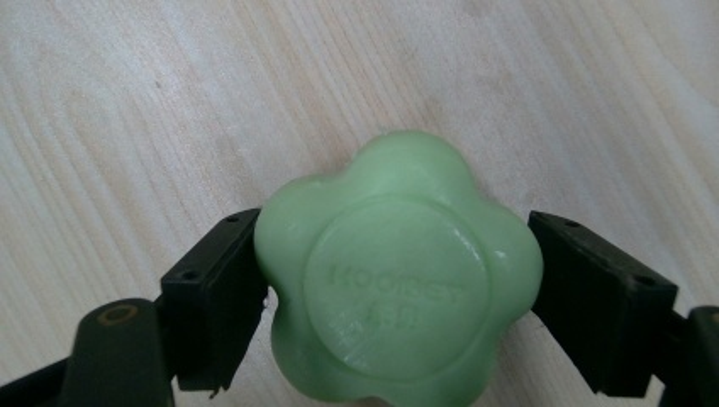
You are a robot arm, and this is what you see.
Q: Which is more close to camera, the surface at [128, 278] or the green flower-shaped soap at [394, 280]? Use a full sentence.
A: Out of the surface at [128, 278] and the green flower-shaped soap at [394, 280], closest to the camera is the green flower-shaped soap at [394, 280].
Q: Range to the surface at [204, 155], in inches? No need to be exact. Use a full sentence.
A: The depth of the surface at [204, 155] is 4 in.
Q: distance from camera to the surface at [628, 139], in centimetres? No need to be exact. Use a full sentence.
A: The depth of the surface at [628, 139] is 11 cm.
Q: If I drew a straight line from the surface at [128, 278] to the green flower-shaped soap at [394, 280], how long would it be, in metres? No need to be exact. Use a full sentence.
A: The distance separating the surface at [128, 278] and the green flower-shaped soap at [394, 280] is roughly 0.09 m.
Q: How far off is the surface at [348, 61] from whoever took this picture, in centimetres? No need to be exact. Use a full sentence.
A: The range from the camera to the surface at [348, 61] is 11 cm.
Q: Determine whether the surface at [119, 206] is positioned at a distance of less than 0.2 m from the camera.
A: yes
